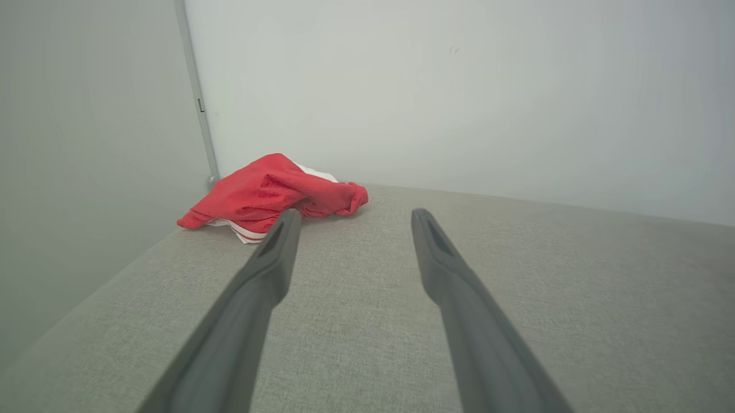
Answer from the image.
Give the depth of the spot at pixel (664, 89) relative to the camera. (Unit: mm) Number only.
549

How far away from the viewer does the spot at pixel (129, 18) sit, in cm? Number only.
52.9

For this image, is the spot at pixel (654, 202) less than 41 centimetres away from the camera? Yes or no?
no

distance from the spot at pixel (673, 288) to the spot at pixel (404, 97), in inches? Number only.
22.0

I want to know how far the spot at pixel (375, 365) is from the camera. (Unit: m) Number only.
0.220

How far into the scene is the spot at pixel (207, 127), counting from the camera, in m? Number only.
0.773

